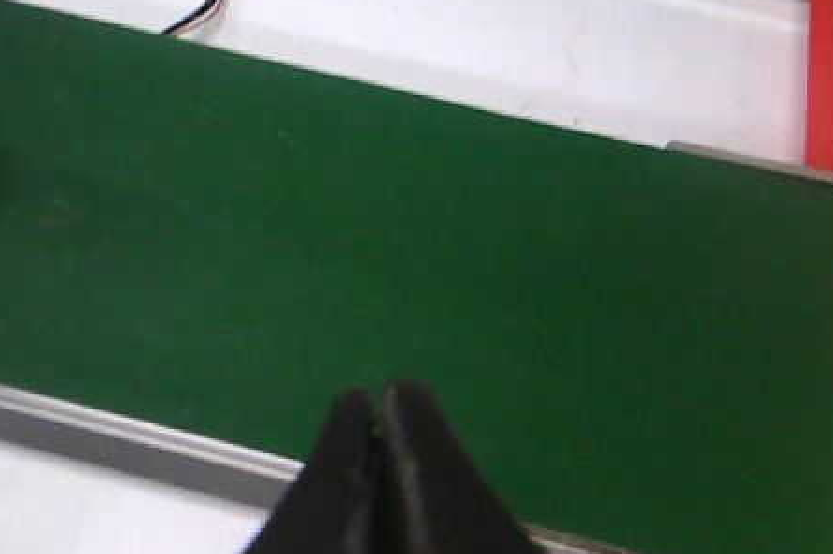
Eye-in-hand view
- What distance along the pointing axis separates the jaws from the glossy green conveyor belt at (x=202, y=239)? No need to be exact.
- around 20 cm
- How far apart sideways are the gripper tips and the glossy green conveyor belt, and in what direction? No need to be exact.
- 7 cm left
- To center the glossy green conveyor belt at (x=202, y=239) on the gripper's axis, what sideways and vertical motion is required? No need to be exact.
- 7 cm left, 5 cm down
